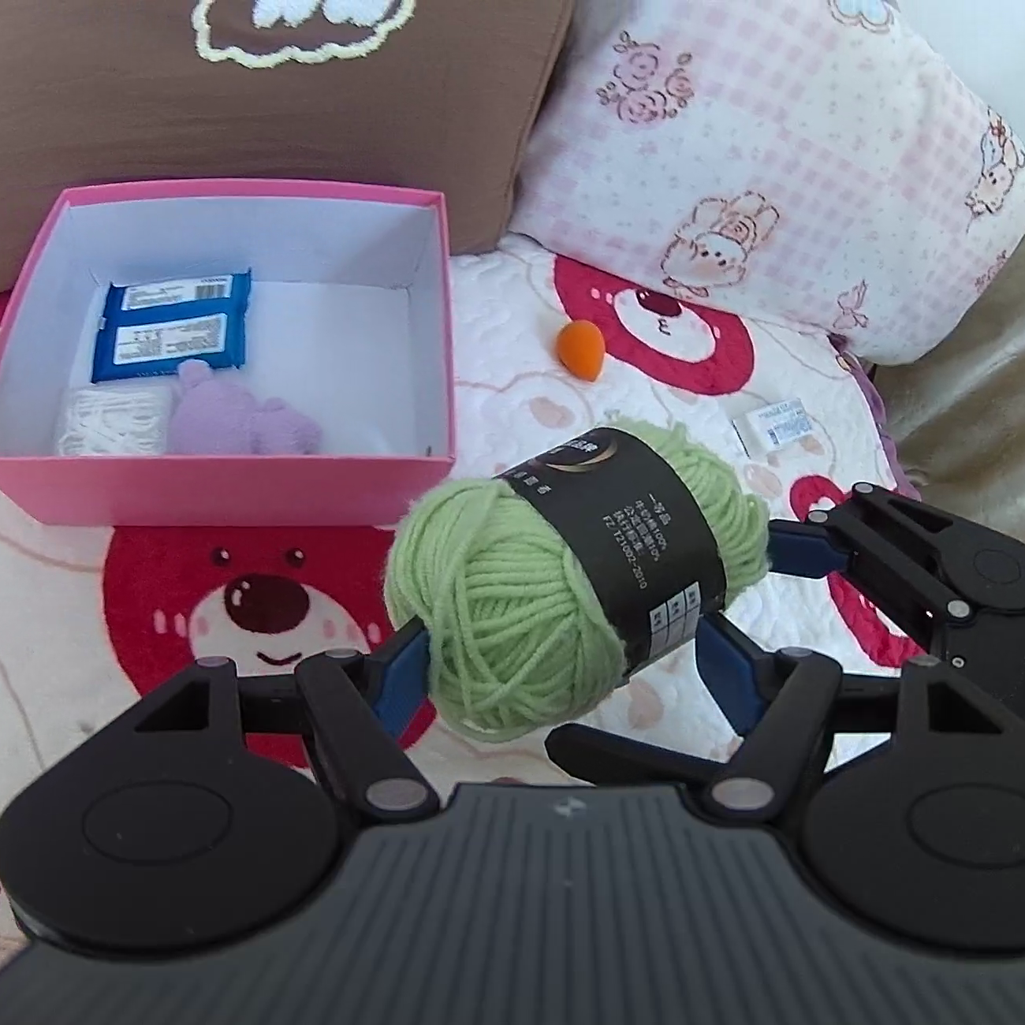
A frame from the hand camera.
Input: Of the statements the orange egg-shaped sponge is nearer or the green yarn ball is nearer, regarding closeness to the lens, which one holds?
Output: the green yarn ball is nearer
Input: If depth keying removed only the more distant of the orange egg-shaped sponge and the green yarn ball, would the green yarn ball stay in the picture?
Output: yes
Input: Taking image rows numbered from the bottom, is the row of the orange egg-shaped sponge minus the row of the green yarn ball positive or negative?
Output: positive
